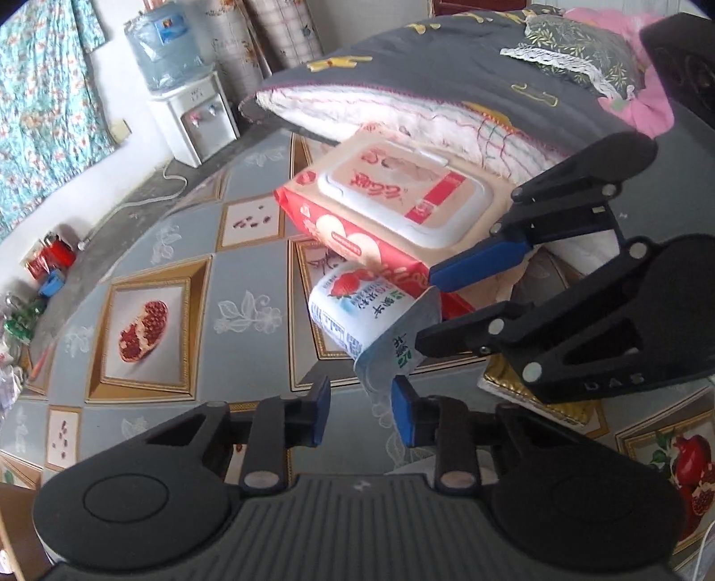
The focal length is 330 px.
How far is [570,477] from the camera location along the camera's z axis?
0.177 feet

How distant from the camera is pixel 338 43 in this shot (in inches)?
58.75

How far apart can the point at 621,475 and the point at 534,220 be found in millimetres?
120

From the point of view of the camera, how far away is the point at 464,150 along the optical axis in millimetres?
221

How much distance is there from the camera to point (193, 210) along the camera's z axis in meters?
0.316

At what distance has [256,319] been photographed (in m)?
0.239

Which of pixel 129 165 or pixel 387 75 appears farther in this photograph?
pixel 129 165

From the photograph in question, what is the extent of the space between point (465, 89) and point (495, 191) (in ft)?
0.557

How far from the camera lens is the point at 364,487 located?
0.059 metres

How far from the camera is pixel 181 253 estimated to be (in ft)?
0.934

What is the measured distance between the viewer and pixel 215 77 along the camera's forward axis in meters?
1.017

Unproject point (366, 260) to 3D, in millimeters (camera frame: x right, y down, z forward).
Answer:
(2, -28, 216)

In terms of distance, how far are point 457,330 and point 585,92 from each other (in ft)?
1.571

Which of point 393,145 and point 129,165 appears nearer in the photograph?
point 393,145

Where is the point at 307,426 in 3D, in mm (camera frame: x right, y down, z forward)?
(-17, 37, 96)

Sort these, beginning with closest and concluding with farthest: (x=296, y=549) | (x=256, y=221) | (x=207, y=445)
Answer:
(x=296, y=549) → (x=207, y=445) → (x=256, y=221)

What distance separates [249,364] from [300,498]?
0.584 feet

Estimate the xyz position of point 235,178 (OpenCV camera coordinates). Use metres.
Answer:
(-0.140, -0.137, 0.330)

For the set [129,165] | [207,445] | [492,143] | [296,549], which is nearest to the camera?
[296,549]

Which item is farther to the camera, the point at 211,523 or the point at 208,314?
the point at 208,314

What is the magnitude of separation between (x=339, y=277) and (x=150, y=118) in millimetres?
1526

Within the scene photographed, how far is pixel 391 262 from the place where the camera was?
0.201 metres

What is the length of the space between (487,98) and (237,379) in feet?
1.114
